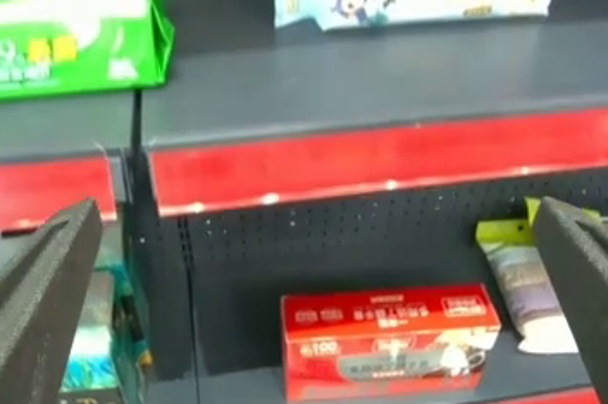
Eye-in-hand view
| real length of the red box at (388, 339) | 238 millimetres. |
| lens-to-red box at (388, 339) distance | 615 millimetres. |
